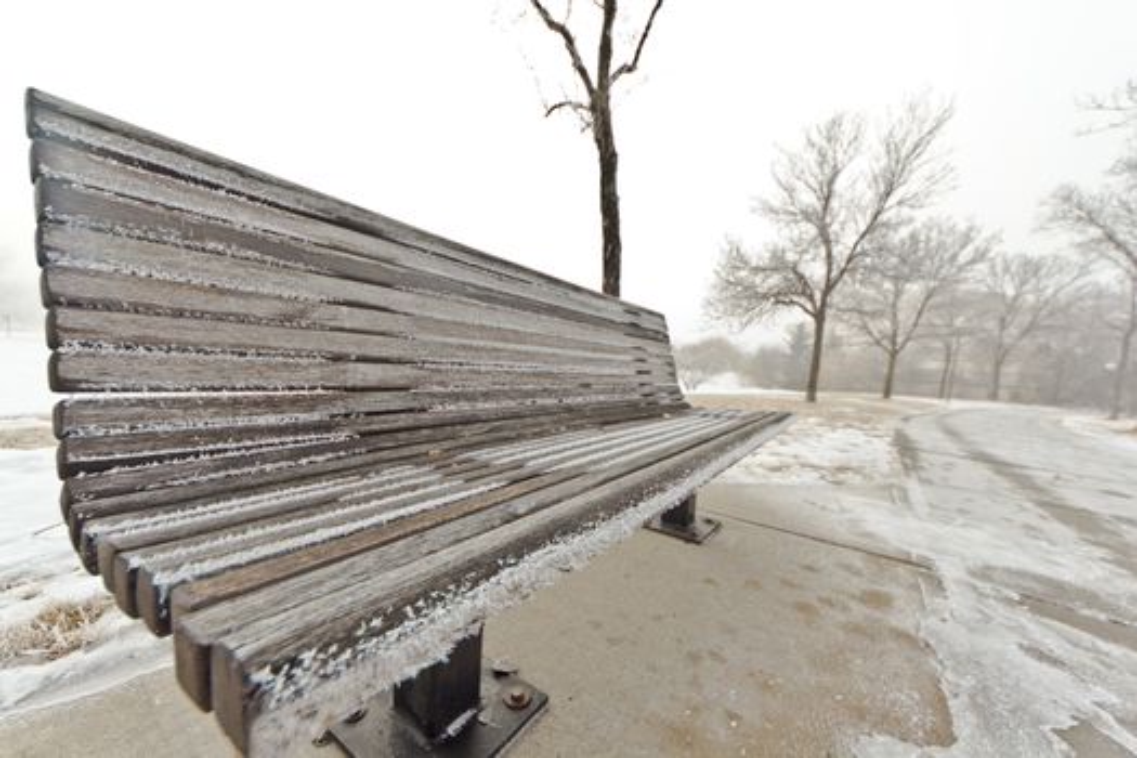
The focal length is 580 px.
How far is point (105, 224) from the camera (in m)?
0.83
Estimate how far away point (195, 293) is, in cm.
91.0
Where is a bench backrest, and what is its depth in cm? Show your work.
Pixel: (289, 325)
Opposite edges: (42, 286), (678, 390)
Size in pixels = √((678 − 42)² + (390 − 286)²) = 644 px
Real size ≈ 110.1 cm
Depth = focal length × real size / size in pixels = 580 × 110.1 / 644 = 99.2 cm
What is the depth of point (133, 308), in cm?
84.2
